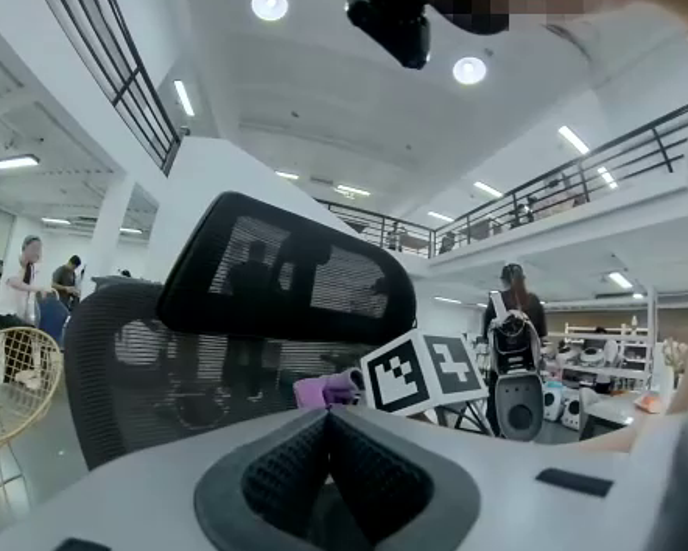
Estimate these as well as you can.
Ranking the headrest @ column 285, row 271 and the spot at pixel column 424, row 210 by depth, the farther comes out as the spot at pixel column 424, row 210.
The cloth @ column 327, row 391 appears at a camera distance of 28 cm.
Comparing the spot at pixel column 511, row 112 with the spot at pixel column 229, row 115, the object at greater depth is the spot at pixel column 229, row 115.
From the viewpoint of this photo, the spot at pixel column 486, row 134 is 453 cm away.
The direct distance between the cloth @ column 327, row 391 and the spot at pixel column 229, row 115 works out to 656 cm.
